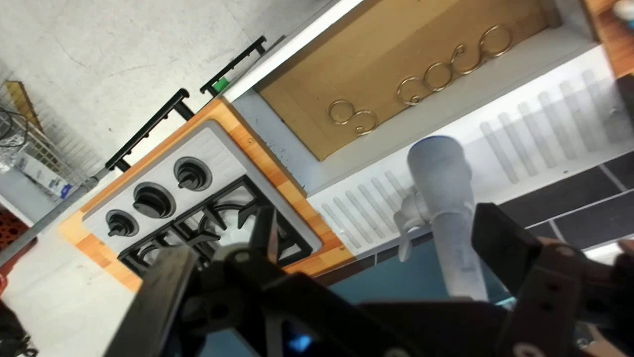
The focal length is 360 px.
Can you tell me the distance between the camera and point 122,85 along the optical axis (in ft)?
3.509

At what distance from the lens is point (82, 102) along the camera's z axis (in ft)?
3.692

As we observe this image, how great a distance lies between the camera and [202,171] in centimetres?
43.9

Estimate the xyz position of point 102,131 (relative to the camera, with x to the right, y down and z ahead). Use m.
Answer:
(-0.686, -0.152, 1.166)

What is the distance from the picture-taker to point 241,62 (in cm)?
80.3

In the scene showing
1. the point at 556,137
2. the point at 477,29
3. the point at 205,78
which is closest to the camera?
the point at 556,137

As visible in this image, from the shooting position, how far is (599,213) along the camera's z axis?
0.320 meters

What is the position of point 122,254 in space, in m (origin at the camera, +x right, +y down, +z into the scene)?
(-0.286, 0.112, 0.536)

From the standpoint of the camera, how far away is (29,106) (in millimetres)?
1152

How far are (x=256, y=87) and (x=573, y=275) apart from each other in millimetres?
421

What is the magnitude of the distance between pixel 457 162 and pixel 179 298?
0.343 meters

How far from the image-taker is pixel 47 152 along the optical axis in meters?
1.172

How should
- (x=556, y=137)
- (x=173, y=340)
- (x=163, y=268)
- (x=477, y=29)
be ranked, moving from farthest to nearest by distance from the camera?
(x=477, y=29) > (x=556, y=137) > (x=163, y=268) > (x=173, y=340)

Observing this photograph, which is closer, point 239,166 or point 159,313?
point 159,313

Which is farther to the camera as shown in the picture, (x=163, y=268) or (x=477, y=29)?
(x=477, y=29)

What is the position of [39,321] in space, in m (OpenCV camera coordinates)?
(-1.413, 0.729, 1.859)

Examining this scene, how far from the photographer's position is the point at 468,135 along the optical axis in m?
0.370

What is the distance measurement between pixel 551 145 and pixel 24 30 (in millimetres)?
1322

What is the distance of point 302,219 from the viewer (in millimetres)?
473

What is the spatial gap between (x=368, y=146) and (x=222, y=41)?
653 millimetres

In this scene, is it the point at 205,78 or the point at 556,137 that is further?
the point at 205,78

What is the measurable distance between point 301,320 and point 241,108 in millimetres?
377

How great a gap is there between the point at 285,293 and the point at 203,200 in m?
0.398
